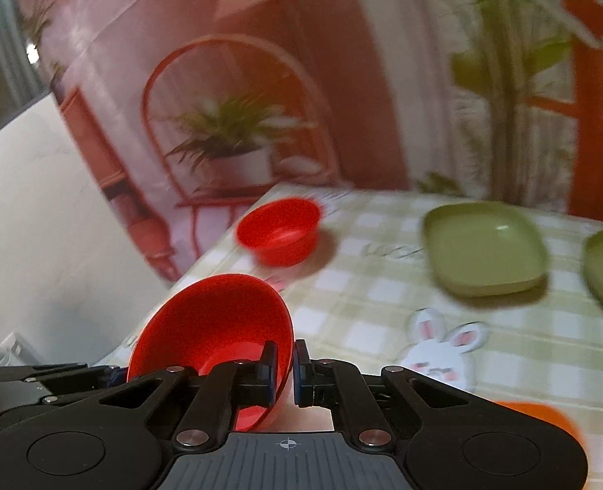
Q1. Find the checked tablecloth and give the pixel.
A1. (x=382, y=316)

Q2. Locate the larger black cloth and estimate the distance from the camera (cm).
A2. I don't see a larger black cloth.

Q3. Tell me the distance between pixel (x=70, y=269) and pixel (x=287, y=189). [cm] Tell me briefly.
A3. The Euclidean distance from pixel (x=70, y=269) to pixel (x=287, y=189) measures 90.7 cm.

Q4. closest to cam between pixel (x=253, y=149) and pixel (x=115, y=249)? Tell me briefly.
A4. Between pixel (x=253, y=149) and pixel (x=115, y=249), the one more in the foreground is pixel (x=253, y=149).

